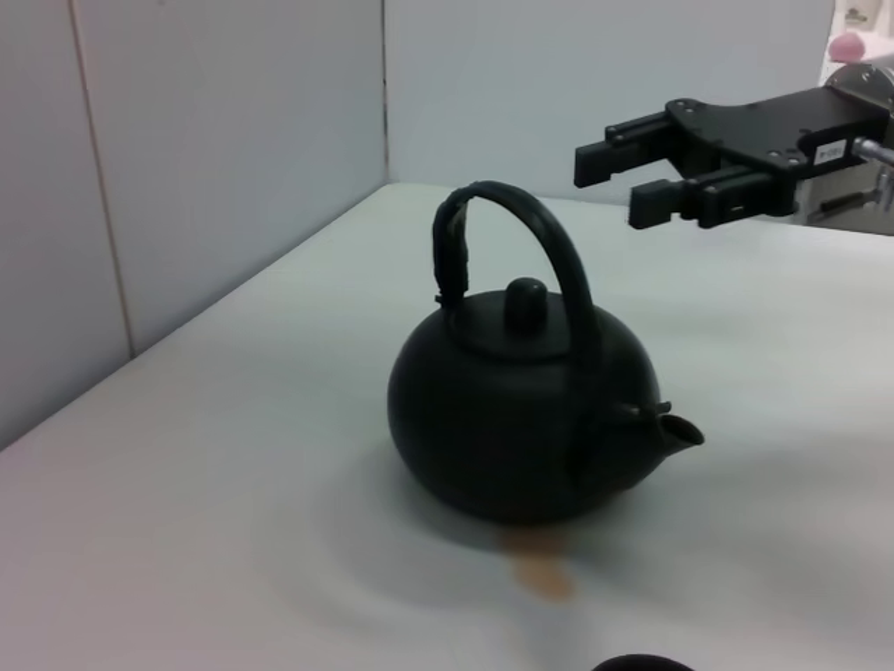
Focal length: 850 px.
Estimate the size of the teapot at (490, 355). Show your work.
Real span ≈ 13.5 cm
Edges: (434, 272), (592, 506)
Apparent span = √((592 - 434)² + (506 - 272)²) = 282 px
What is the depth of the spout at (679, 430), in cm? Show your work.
Real span ≈ 1.4 cm
Edges: (674, 416), (685, 448)
Apparent span = √((685 - 674)² + (448 - 416)²) = 34 px
Depth = focal length × real span / apparent span = 850 × 1.4 / 34 = 35.0 cm
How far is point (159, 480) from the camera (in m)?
0.45
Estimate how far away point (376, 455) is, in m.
0.46
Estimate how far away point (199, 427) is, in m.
0.49
